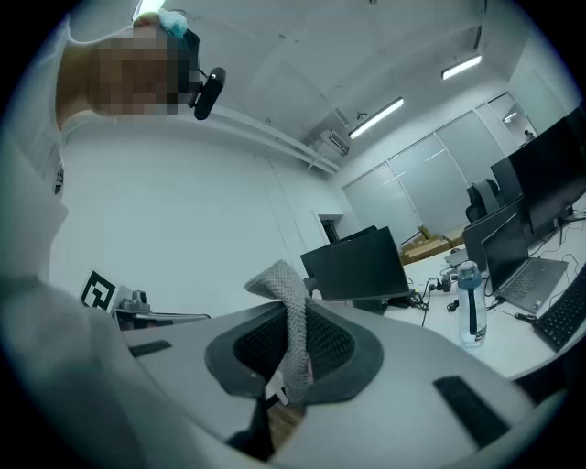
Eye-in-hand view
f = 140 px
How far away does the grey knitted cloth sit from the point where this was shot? 0.3 feet
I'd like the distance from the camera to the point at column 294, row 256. 5.4 feet
